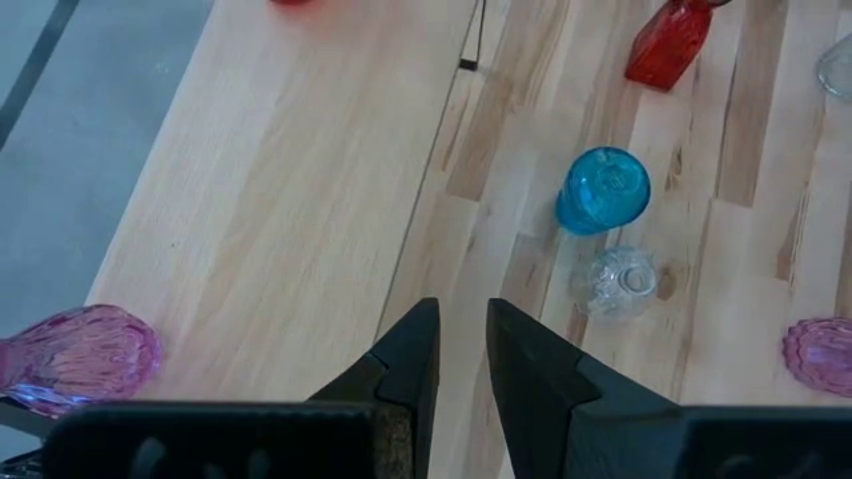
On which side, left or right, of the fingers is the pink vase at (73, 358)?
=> left
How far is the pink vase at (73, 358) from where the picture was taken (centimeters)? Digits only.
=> 22.4
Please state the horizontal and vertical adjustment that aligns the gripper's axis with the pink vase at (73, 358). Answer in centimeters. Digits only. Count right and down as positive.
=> [-19.7, 7.8]
